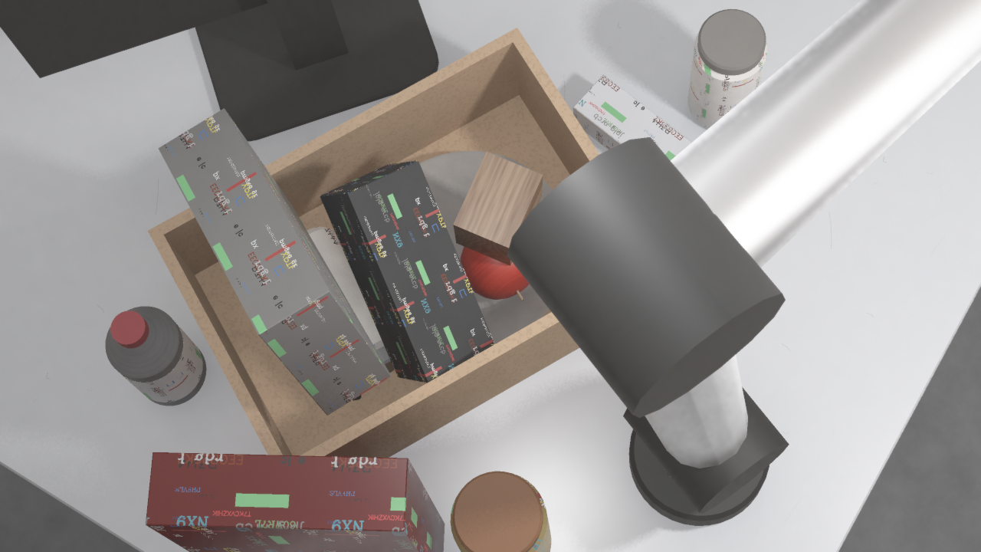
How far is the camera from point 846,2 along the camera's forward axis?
1.616 meters

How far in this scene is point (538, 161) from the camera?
1.583 meters

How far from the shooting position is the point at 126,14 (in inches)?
58.16

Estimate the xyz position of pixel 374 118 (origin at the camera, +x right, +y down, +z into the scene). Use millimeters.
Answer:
(-105, -142, 1480)

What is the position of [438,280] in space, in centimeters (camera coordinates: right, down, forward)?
(-4.5, 0.4, 140.8)

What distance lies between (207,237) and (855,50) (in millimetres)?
604

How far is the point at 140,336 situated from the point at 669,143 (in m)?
0.518

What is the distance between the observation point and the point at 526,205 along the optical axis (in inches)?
55.79

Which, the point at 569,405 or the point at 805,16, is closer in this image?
the point at 569,405

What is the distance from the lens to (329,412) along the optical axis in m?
1.393

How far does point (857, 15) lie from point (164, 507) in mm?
615

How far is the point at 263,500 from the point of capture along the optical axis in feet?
3.937

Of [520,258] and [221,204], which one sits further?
[221,204]

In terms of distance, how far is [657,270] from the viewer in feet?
2.529

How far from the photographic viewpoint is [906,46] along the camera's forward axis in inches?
35.32

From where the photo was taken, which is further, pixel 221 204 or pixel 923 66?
pixel 221 204

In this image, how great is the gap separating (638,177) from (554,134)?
0.757 meters

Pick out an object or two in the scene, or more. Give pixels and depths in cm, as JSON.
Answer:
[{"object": "jar", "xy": [500, 515], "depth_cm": 133.9}]
